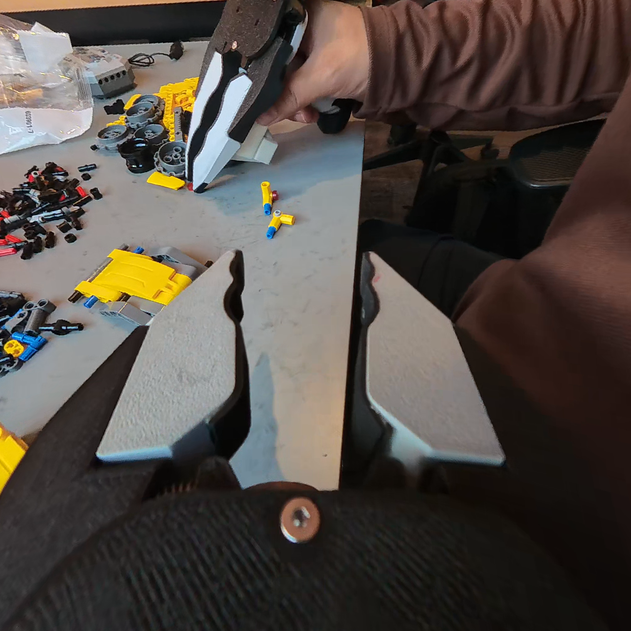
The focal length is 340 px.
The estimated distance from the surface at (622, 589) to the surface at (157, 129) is 42 centimetres.
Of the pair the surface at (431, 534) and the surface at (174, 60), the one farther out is the surface at (174, 60).
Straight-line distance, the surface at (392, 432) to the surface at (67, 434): 6 centimetres.
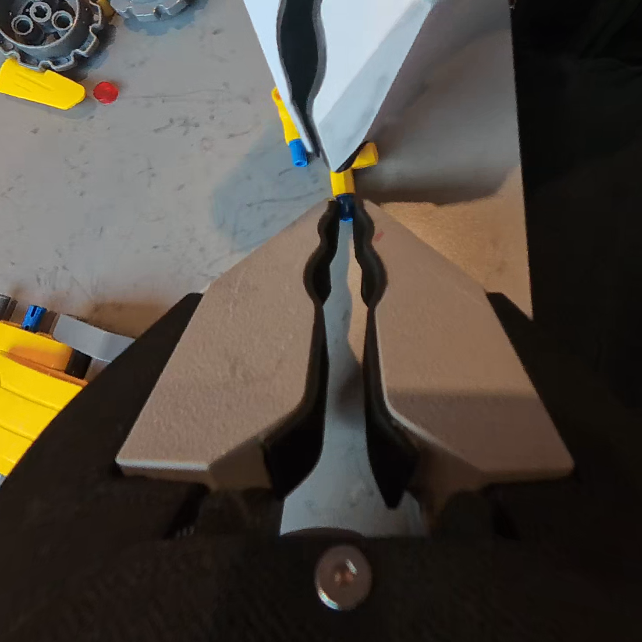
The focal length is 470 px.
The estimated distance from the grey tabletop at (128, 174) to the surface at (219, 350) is 11 centimetres.
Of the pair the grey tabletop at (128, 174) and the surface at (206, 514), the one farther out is the grey tabletop at (128, 174).
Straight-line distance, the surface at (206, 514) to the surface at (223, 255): 11 centimetres.
